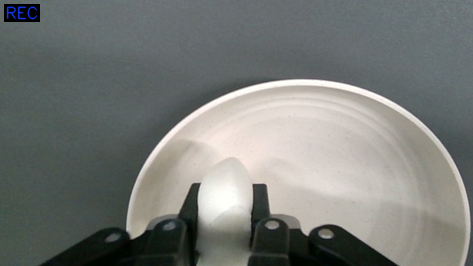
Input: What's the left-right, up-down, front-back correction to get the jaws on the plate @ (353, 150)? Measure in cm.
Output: Right: 7.4 centimetres; up: 2.6 centimetres; forward: 3.4 centimetres.
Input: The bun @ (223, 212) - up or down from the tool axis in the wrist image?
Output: Up.
